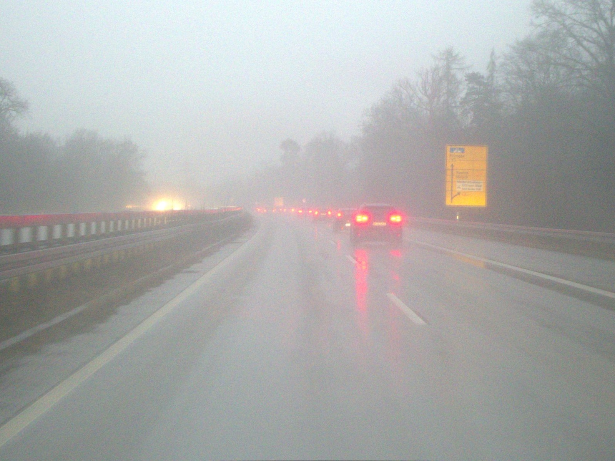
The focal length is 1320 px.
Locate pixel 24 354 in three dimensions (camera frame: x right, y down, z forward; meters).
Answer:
(-2.89, 1.25, 13.50)

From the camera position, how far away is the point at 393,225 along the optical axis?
4816 centimetres

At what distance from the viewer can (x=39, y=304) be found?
17.7 metres

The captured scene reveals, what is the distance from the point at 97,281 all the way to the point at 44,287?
1030 mm

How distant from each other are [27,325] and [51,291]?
491cm

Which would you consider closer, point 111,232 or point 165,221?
point 111,232

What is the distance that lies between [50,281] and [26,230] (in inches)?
77.7

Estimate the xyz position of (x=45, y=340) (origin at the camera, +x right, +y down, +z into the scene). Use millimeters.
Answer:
(-2812, 1170, 14190)

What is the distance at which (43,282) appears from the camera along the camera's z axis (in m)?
20.9

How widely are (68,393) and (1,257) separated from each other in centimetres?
802

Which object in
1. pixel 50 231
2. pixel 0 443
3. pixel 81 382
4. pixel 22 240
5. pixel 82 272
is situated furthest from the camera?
pixel 82 272

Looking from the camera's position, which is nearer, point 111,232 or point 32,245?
point 32,245

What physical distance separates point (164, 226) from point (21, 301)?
2056 cm

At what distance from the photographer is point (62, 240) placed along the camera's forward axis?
874 inches

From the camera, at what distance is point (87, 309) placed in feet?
55.8

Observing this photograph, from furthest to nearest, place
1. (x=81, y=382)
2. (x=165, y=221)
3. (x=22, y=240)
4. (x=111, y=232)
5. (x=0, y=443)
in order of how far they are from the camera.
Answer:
(x=165, y=221) → (x=111, y=232) → (x=22, y=240) → (x=81, y=382) → (x=0, y=443)

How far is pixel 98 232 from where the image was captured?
26.1 meters

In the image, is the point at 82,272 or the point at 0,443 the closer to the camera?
the point at 0,443

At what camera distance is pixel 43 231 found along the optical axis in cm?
2064

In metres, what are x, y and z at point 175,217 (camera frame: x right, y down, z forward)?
(-4.13, -0.40, 41.12)

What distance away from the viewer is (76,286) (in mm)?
20430

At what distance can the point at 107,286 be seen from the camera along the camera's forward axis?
21.5 m

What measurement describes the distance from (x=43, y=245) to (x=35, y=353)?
7.26m
